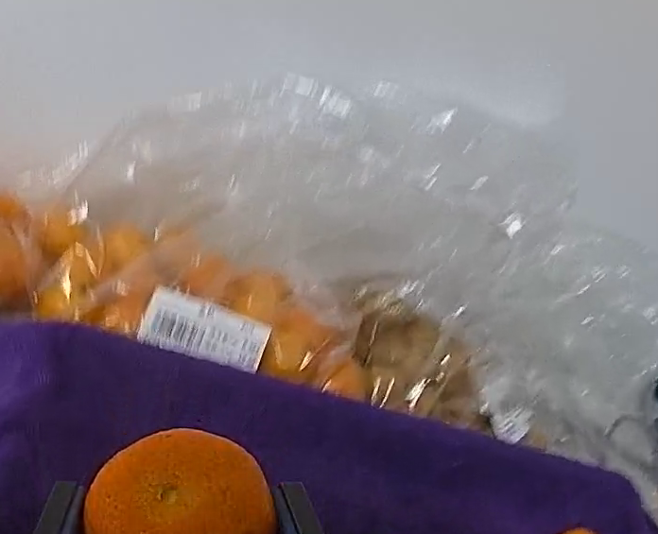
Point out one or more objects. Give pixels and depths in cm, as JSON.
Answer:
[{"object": "purple towel", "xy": [424, 478], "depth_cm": 25.9}]

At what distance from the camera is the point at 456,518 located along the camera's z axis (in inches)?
10.19

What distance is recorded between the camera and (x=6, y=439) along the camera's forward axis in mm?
159

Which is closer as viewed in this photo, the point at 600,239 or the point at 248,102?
the point at 248,102

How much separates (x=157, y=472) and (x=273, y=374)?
0.516ft

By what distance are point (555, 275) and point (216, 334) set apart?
0.708 ft

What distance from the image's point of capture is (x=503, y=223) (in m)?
0.244

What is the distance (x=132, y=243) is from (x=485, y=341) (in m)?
0.195

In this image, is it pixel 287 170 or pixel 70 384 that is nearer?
pixel 70 384

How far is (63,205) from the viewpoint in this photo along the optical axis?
0.247 metres

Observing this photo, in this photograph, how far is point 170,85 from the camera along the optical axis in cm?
30.1

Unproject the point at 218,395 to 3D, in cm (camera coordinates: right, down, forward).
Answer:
(-4.4, 5.2, 22.7)

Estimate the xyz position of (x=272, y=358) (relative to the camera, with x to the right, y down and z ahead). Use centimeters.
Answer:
(-2.5, 4.1, 25.9)

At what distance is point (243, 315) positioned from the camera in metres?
0.265

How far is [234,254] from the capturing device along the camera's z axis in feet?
0.933

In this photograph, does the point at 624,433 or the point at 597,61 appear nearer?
the point at 597,61

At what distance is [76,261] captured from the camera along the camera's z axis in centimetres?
24.6

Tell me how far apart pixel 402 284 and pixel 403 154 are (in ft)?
0.297
